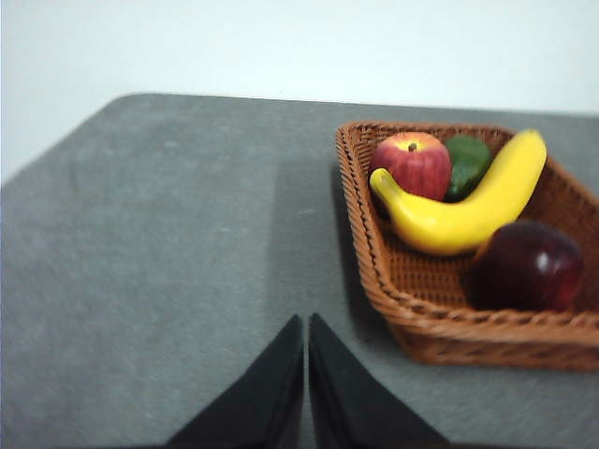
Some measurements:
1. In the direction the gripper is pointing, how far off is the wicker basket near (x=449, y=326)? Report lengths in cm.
7.1
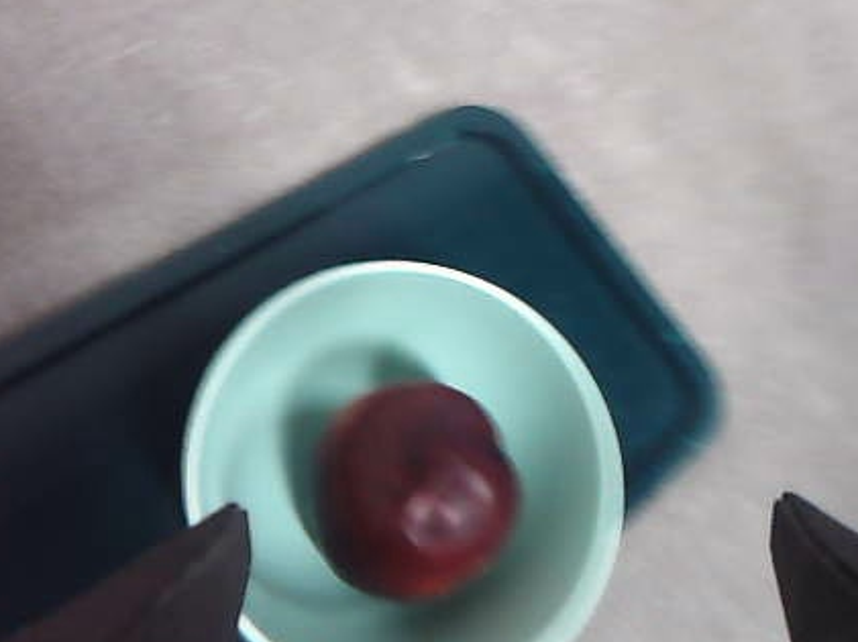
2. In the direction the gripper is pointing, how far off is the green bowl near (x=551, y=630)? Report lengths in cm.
10.6
